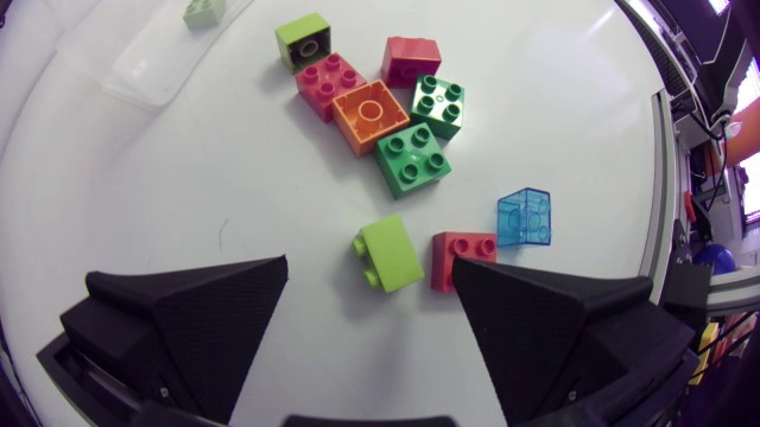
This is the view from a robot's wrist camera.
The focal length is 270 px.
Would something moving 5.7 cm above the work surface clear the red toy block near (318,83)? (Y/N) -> Y
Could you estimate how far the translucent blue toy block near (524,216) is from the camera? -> Looks like 12.9 cm.
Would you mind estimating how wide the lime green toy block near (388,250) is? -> Just about 2.0 cm.
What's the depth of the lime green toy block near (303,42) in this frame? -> Looks like 14.5 cm.
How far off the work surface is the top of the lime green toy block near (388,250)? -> Its top is 3.2 cm up.
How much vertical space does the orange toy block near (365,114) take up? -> I'd say 2.5 cm.
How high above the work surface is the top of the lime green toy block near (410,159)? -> It reaches 2.4 cm.
